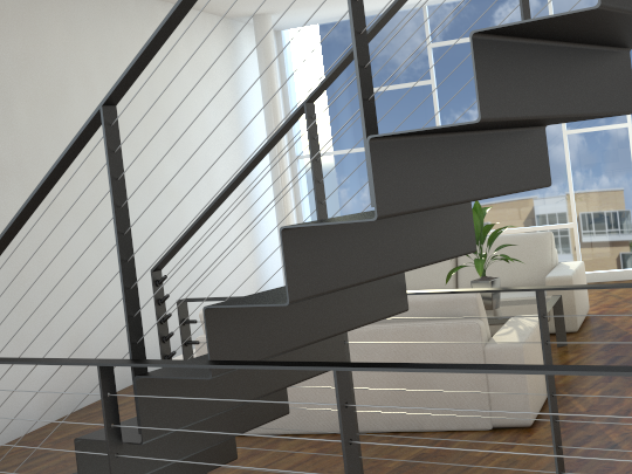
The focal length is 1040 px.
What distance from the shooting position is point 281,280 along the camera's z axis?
862 cm

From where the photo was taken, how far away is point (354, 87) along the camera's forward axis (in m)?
8.92

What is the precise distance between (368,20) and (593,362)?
4.39 metres

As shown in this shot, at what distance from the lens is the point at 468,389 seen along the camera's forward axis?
4.24 meters

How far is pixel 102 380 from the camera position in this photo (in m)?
2.51

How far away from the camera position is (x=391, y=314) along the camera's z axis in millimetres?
3052

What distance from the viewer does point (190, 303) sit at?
6.96m

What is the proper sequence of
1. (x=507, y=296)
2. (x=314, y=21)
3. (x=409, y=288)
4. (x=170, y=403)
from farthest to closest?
(x=314, y=21) → (x=409, y=288) → (x=507, y=296) → (x=170, y=403)

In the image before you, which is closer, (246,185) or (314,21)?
(246,185)

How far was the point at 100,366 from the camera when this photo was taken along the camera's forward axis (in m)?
2.51

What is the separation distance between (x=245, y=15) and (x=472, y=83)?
6.54 feet

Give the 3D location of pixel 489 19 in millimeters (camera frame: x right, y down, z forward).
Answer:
(1424, -1787, 8511)

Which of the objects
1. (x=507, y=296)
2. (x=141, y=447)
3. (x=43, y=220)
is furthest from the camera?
(x=507, y=296)

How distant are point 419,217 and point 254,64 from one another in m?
5.96

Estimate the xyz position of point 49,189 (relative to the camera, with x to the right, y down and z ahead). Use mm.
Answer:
(-696, -125, 2683)

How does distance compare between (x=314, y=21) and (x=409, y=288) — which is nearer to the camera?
(x=409, y=288)

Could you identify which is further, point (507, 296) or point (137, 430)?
point (507, 296)

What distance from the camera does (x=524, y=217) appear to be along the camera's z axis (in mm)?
8580

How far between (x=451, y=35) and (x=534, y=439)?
17.1 feet

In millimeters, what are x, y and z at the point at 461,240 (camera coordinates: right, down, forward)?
(405, 9, 2915)

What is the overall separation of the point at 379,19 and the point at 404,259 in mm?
787

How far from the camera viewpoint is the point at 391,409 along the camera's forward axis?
14.3 ft

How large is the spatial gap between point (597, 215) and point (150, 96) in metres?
3.82
